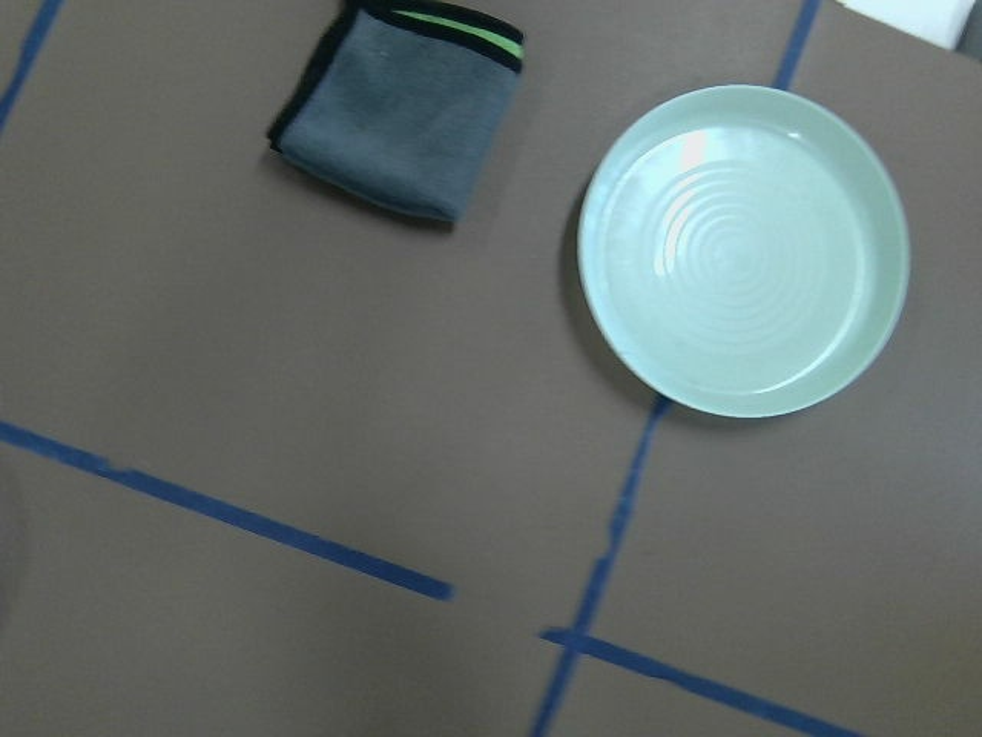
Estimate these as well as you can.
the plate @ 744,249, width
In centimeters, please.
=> 19.0 cm
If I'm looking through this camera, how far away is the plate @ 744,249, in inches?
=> 15.8 in
